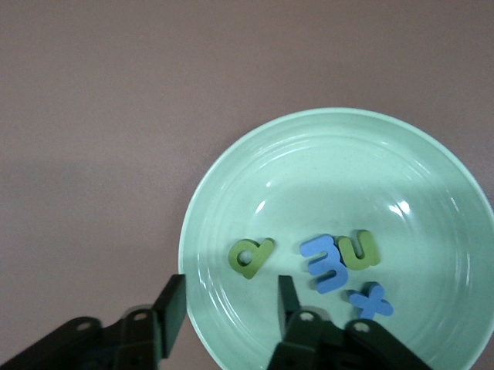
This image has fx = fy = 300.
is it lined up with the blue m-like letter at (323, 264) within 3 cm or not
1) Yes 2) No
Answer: 2
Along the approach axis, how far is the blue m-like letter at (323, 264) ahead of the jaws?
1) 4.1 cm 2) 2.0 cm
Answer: 1
